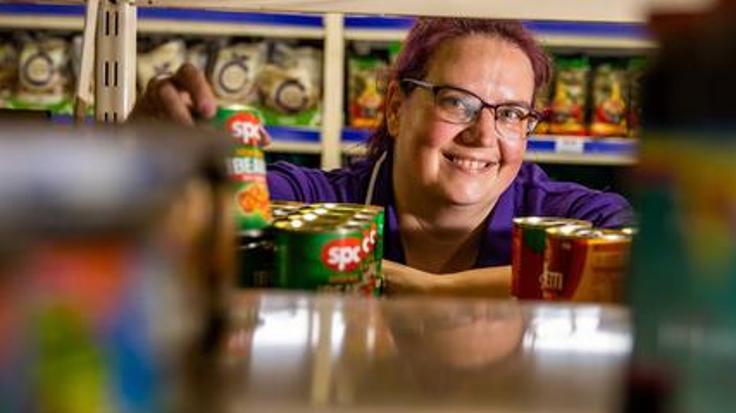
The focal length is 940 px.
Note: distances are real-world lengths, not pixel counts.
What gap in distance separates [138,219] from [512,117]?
2.06 m

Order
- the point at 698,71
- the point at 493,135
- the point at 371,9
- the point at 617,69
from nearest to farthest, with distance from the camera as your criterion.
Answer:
1. the point at 698,71
2. the point at 371,9
3. the point at 493,135
4. the point at 617,69

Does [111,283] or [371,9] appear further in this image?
[371,9]

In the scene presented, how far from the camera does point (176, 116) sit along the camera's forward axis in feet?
4.05

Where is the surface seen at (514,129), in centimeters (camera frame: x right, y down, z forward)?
(39, -21, 249)

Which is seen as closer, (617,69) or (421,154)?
(421,154)

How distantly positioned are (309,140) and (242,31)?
0.50 m

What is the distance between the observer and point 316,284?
115cm

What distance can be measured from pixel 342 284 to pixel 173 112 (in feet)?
1.07

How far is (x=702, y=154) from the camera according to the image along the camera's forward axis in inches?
18.9

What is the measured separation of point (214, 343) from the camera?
0.89m

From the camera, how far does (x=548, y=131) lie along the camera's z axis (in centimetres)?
342

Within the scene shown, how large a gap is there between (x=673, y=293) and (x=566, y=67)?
3048mm

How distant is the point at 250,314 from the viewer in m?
1.06

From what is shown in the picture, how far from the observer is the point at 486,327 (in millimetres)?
1035

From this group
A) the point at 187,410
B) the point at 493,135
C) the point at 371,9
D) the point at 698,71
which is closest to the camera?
the point at 698,71

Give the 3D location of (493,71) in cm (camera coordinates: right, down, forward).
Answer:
(33, -36, 245)

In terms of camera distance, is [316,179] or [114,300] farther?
[316,179]

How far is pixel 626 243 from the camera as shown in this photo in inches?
45.5

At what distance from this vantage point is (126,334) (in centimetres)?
52

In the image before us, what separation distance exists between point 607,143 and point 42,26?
2.19 metres

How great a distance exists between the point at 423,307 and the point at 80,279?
2.23 feet

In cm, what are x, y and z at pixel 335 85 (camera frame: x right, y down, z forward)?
(-12, -46, 356)
